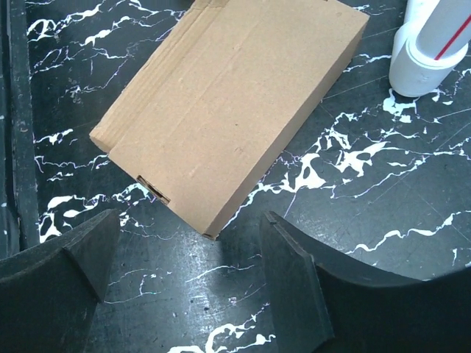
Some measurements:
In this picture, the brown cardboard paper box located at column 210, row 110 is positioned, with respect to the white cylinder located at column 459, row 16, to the left.
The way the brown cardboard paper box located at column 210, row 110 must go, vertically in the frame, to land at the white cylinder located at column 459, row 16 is up.
